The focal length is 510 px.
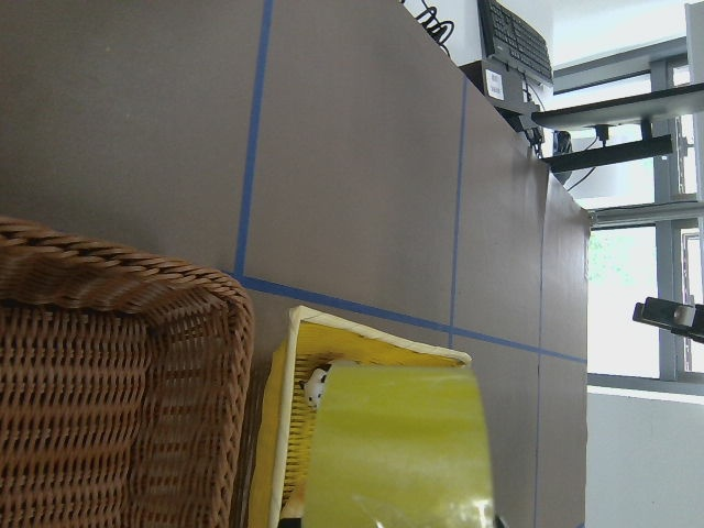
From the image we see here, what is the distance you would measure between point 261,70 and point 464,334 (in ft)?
1.585

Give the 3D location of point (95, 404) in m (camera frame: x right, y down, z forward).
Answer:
(-0.158, 0.085, 0.313)

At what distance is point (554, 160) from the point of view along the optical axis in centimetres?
115.3

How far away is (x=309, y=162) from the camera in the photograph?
50.0 cm

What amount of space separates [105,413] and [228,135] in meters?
0.230

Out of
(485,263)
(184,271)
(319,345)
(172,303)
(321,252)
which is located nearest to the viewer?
(184,271)

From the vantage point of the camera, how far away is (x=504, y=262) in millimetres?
897

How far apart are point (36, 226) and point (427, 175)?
1.711 feet

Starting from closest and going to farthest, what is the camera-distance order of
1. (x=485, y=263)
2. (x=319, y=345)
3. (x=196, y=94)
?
(x=196, y=94) → (x=319, y=345) → (x=485, y=263)

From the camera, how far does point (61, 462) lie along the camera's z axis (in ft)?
0.975

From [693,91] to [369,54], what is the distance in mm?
651

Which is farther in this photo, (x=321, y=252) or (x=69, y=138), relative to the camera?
(x=321, y=252)

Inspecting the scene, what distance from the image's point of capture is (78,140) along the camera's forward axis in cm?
32.5

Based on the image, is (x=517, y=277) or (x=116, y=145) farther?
(x=517, y=277)

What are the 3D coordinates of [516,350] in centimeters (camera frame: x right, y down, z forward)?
(30.0, 15.4, 93.1)

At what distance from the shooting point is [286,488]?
443 millimetres

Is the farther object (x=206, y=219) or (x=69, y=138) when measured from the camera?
(x=206, y=219)

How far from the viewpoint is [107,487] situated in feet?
1.043

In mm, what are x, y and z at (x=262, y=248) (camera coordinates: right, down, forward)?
(-78, -16, 446)

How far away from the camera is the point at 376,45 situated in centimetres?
60.1

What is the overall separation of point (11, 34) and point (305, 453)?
385mm

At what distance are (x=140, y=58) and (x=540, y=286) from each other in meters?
0.898

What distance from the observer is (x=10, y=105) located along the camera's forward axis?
0.295 metres
